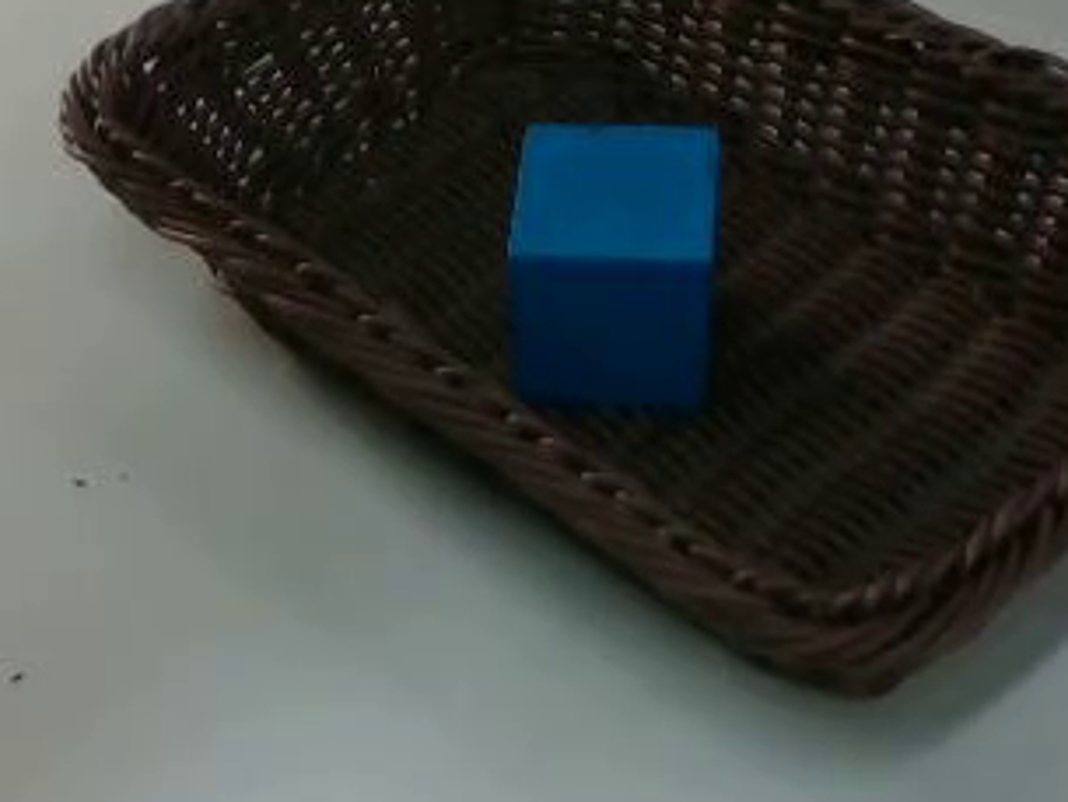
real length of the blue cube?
7.1 cm
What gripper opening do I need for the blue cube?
5.0 cm
